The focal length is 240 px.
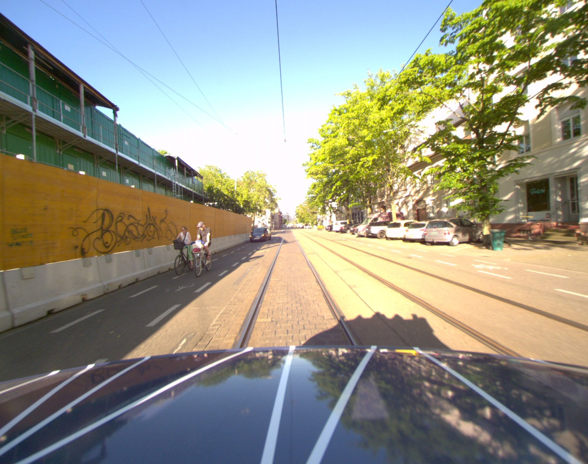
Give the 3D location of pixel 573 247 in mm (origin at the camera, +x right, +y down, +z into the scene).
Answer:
(12842, 721, 11135)

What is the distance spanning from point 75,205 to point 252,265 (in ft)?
20.9

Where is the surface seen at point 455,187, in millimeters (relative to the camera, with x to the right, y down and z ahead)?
(8030, -2196, 11920)

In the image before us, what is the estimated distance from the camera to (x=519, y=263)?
348 inches

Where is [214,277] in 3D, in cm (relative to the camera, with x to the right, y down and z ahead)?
(-275, 158, 844)

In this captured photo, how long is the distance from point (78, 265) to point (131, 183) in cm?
1391

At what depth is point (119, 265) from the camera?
7.00 metres

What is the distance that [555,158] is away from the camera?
41.6ft

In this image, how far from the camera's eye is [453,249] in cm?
1326

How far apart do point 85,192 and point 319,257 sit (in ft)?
30.2

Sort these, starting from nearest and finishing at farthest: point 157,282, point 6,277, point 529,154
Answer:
1. point 6,277
2. point 157,282
3. point 529,154

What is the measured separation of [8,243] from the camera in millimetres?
4223

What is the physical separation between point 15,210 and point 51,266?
1.32 metres

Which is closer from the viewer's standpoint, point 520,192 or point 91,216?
point 91,216

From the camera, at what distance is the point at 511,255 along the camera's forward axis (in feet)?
34.4

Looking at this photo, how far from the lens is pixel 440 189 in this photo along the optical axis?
12.4m

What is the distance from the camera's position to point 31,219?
15.1 feet

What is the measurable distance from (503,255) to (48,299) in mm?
15208

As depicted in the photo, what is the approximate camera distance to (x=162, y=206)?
9.46 metres

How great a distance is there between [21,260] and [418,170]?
29.3 m

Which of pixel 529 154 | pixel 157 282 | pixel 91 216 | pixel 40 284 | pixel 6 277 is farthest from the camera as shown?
pixel 529 154

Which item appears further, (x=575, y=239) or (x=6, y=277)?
(x=575, y=239)

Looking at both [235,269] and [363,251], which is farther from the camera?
[363,251]
